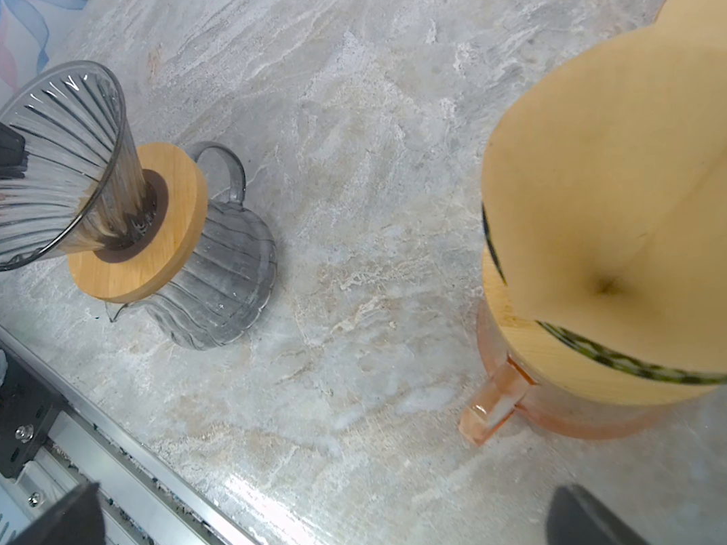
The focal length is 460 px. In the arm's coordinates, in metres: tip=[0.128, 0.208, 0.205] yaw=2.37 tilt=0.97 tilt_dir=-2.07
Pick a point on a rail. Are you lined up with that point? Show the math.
Rail: at (190, 540)
Where the gripper would land, going straight down: (451, 492)
Gap right in the picture: about -0.175 m
Gap up in the picture: about -0.027 m
Picture right, in the arm's axes = (cos(yaw), sin(yaw)) = (cos(2.37), sin(2.37)) = (-0.717, 0.697)
Picture up, in the arm's axes = (-sin(yaw), cos(yaw)) = (-0.697, -0.717)
Move = gap right * picture right + gap up * picture up = -0.175 * (-0.717, 0.697) + (-0.027) * (-0.697, -0.717) = (0.144, -0.103) m
Target = tip + move = (0.128, 0.208) + (0.144, -0.103) = (0.272, 0.105) m
Distance to move = sqrt(0.144^2 + (-0.103)^2) = 0.177 m
Lined up (within 0.02 m)? 0.177 >= 0.02, so no
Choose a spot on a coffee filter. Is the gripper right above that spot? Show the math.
Coffee filter: at (698, 181)
Where the gripper would land, going straight down: (451, 492)
Gap right in the picture: about 0.109 m
Gap up in the picture: about 0.088 m
Picture right, in the arm's axes = (cos(yaw), sin(yaw)) = (cos(2.37), sin(2.37)) = (-0.717, 0.697)
Picture up, in the arm's axes = (-sin(yaw), cos(yaw)) = (-0.697, -0.717)
Move = gap right * picture right + gap up * picture up = 0.109 * (-0.717, 0.697) + 0.088 * (-0.697, -0.717) = (-0.139, 0.013) m
Target = tip + move = (0.128, 0.208) + (-0.139, 0.013) = (-0.011, 0.221) m
Distance to move = sqrt((-0.139)^2 + 0.013^2) = 0.140 m
Lined up (within 0.02 m)? 0.140 >= 0.02, so no
